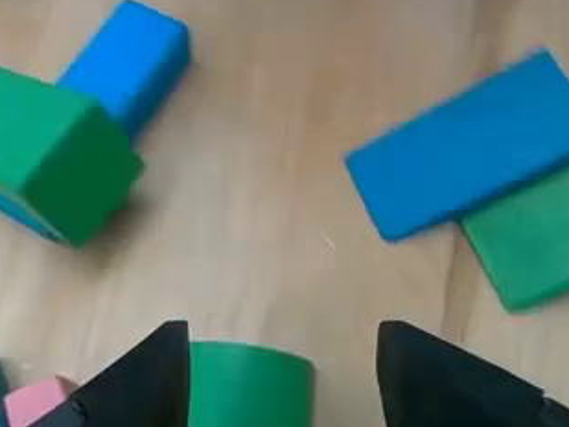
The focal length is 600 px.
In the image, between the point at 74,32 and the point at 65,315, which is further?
the point at 74,32

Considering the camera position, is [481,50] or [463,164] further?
[481,50]

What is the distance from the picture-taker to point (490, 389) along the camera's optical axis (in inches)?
3.06

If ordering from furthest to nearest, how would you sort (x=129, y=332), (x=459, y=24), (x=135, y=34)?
(x=459, y=24)
(x=135, y=34)
(x=129, y=332)

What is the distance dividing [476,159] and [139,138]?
3.83 inches

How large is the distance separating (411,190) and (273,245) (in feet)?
0.135

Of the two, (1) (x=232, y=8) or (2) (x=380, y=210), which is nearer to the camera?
(2) (x=380, y=210)

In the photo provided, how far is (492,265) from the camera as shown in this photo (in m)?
0.166

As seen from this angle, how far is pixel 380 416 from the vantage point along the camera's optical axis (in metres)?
0.151

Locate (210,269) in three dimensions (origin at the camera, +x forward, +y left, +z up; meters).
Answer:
(0.166, 0.021, -0.016)

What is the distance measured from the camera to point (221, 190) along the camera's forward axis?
0.176 metres

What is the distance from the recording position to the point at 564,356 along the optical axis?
15.9 centimetres

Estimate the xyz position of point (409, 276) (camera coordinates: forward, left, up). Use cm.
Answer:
(16.7, -3.4, -1.8)

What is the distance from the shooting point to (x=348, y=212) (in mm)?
174

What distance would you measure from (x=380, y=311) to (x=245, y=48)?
0.095 m

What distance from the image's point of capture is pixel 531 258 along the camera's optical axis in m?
0.163

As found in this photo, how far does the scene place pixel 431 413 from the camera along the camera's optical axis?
82 mm

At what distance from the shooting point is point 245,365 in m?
0.137

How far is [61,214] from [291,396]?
0.234 ft

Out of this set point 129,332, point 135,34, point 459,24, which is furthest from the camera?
point 459,24

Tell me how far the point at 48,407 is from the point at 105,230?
58mm

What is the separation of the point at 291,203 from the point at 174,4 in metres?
0.084

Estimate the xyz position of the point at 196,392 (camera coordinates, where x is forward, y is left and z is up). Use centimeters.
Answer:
(13.3, 2.0, -4.1)
